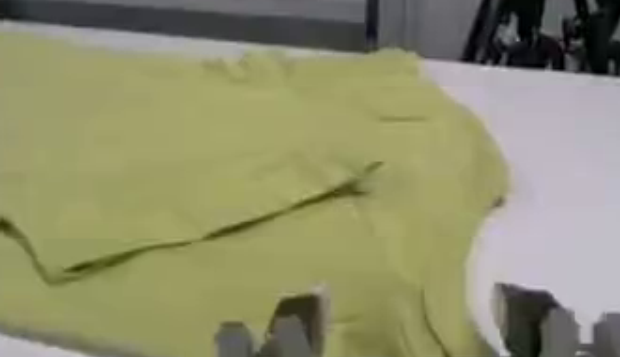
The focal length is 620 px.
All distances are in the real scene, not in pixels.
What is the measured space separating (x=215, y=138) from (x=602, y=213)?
23.1 cm

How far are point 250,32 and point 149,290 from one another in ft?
3.96

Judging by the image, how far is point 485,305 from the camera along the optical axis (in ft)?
0.82

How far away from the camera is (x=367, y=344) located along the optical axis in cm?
22.8

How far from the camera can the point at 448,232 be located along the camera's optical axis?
292 mm

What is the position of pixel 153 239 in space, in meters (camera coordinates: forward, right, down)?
(0.295, -0.069, 0.028)

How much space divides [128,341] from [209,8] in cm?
88.6

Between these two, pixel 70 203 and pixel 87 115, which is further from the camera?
pixel 87 115

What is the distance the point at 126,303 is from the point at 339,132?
185mm

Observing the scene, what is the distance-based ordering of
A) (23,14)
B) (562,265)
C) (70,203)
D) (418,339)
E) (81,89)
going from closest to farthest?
(418,339) < (562,265) < (70,203) < (81,89) < (23,14)

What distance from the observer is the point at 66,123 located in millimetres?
421

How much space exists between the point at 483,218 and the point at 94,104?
279 millimetres

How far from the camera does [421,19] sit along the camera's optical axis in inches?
56.16

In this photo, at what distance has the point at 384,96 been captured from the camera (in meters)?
0.45

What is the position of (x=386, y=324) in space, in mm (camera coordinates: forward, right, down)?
(238, 30, 56)

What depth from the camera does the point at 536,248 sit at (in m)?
0.28

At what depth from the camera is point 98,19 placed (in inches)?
58.36

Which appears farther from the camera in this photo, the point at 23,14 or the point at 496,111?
the point at 23,14

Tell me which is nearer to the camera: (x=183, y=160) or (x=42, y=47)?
(x=183, y=160)

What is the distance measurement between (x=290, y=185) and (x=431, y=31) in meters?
1.20

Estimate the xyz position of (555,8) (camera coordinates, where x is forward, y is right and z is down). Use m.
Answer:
(1.235, 0.511, -0.355)

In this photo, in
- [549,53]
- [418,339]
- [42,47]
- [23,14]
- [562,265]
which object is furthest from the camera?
[23,14]

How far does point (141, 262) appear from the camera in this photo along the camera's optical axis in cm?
28.3
